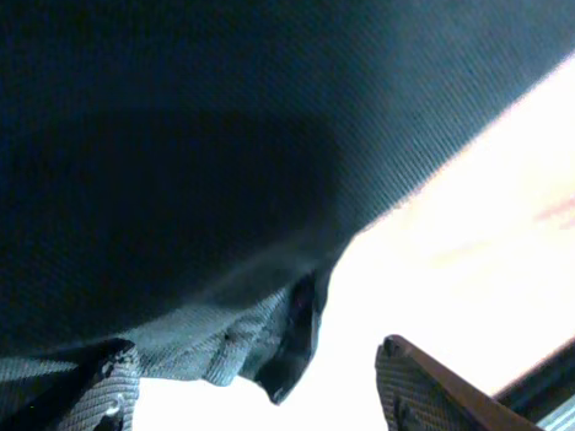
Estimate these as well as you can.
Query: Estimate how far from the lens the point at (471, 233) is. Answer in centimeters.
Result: 14.1 centimeters, roughly.
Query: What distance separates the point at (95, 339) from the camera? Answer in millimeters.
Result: Estimated at 84 millimeters.
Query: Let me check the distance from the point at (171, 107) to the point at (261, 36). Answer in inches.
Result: I get 0.8 inches.
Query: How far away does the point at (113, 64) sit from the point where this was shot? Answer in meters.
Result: 0.064 meters from the camera.
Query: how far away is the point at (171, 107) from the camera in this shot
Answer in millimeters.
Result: 72 millimeters from the camera.
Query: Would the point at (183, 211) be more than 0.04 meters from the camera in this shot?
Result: Yep.
